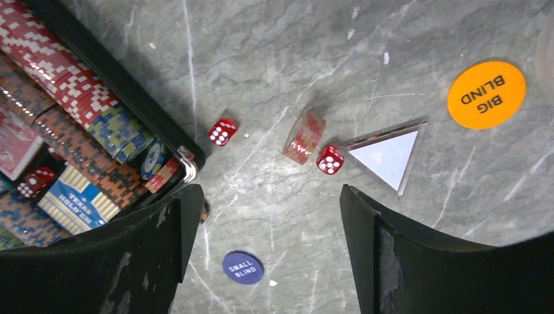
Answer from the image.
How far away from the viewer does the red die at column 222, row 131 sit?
The estimated depth of the red die at column 222, row 131 from the camera is 9.3 inches.
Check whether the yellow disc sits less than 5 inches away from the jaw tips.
No.
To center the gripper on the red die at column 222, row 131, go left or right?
Aligning the TCP with the red die at column 222, row 131 requires a shift to the left.
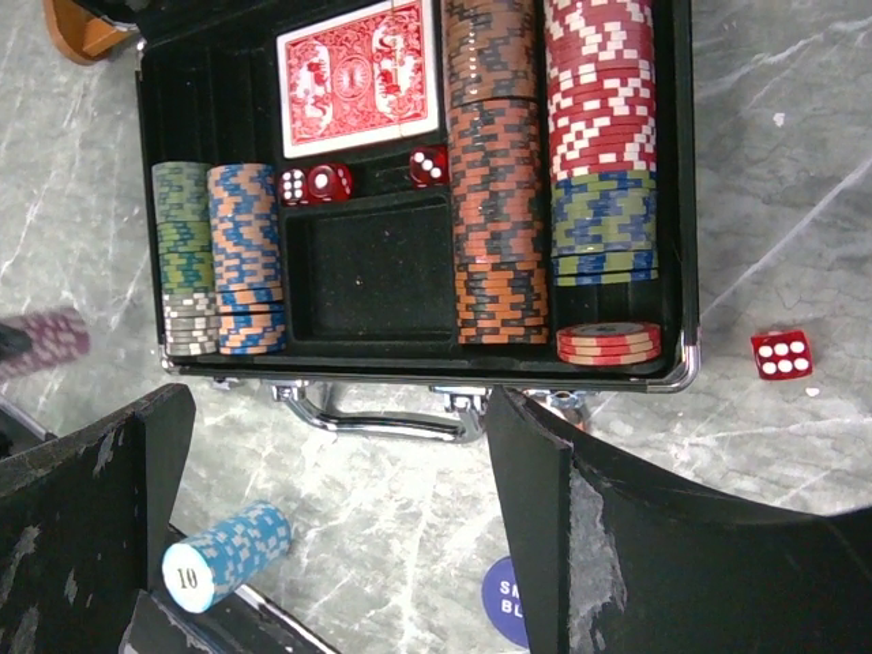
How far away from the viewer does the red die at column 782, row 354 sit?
The estimated depth of the red die at column 782, row 354 from the camera is 8.8 inches.
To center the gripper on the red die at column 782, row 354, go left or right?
Aligning the TCP with the red die at column 782, row 354 requires a shift to the right.
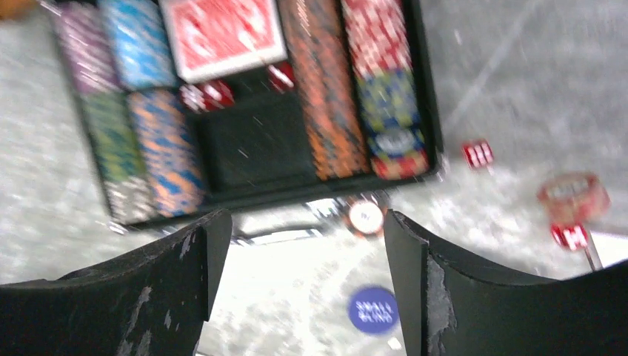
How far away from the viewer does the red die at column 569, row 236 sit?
The estimated depth of the red die at column 569, row 236 from the camera is 9.6 inches.
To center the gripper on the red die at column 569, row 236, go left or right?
Aligning the TCP with the red die at column 569, row 236 requires a shift to the right.
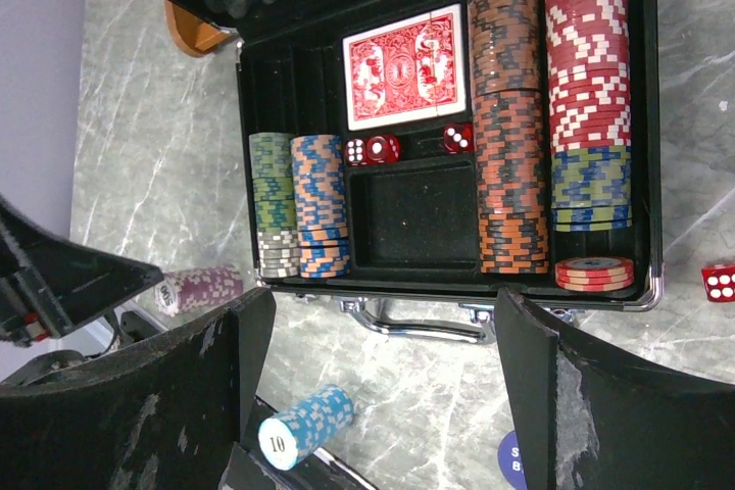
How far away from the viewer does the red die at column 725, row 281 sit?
The estimated depth of the red die at column 725, row 281 from the camera is 8.7 inches.
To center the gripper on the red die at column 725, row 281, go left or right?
Aligning the TCP with the red die at column 725, row 281 requires a shift to the right.
